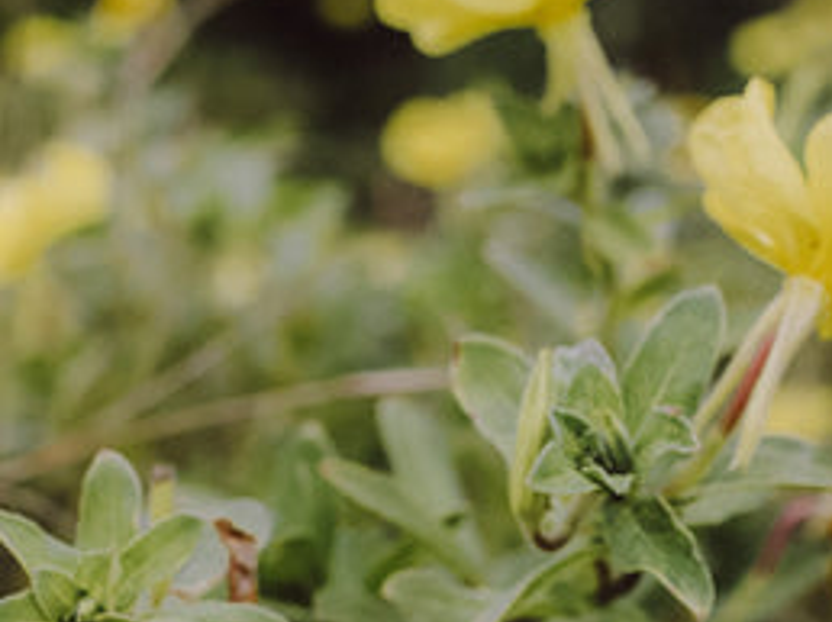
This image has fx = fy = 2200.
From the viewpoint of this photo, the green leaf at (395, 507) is 385 mm away.
